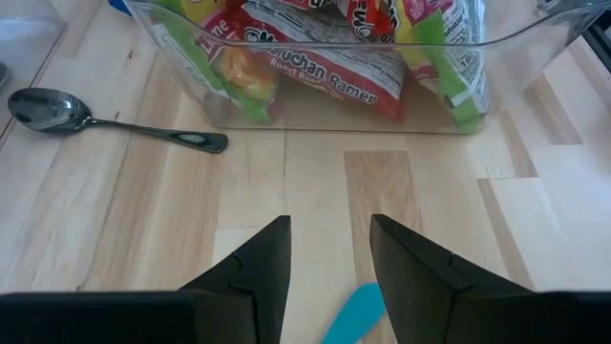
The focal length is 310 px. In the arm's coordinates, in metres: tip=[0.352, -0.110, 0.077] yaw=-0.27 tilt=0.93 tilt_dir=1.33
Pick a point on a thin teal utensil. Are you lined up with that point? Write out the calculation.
Thin teal utensil: at (364, 310)
Going straight down, the gripper lands at: (331, 288)
Error right in the image ≈ 0.018 m
Error up in the image ≈ -0.013 m
Image right, in the arm's axes = (cos(yaw), sin(yaw)) = (cos(-0.27), sin(-0.27)) = (0.964, -0.267)
Image up, in the arm's axes = (-sin(yaw), cos(yaw)) = (0.267, 0.964)
Move = error right * image right + error up * image up = 0.018 * (0.964, -0.267) + (-0.013) * (0.267, 0.964) = (0.014, -0.017) m
Target = tip + move = (0.352, -0.110) + (0.014, -0.017) = (0.366, -0.127) m
Length of the move = sqrt(0.014^2 + (-0.017)^2) = 0.022 m
Lined up (within 0.02 m)? 0.022 >= 0.02, so no
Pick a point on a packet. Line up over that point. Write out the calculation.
Packet: at (355, 75)
Going straight down, the gripper lands at: (331, 288)
Error right in the image ≈ 0.021 m
Error up in the image ≈ 0.129 m
Image right, in the arm's axes = (cos(yaw), sin(yaw)) = (cos(-0.27), sin(-0.27)) = (0.964, -0.267)
Image up, in the arm's axes = (-sin(yaw), cos(yaw)) = (0.267, 0.964)
Move = error right * image right + error up * image up = 0.021 * (0.964, -0.267) + 0.129 * (0.267, 0.964) = (0.055, 0.119) m
Target = tip + move = (0.352, -0.110) + (0.055, 0.119) = (0.407, 0.009) m
Length of the move = sqrt(0.055^2 + 0.119^2) = 0.131 m
Lined up already (within 0.02 m)? 0.131 >= 0.02, so no
